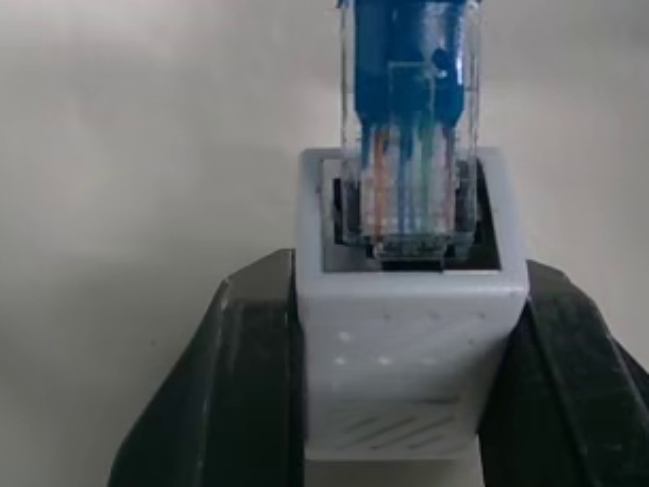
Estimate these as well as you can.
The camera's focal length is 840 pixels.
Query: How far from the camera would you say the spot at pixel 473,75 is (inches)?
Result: 2.9
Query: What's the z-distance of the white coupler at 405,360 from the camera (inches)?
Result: 3.2
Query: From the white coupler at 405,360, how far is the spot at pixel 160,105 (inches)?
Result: 2.1
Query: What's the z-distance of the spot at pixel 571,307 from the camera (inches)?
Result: 3.1
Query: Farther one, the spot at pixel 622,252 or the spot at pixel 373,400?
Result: spot at pixel 622,252
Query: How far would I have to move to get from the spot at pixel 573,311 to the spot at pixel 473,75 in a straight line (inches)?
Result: 1.0
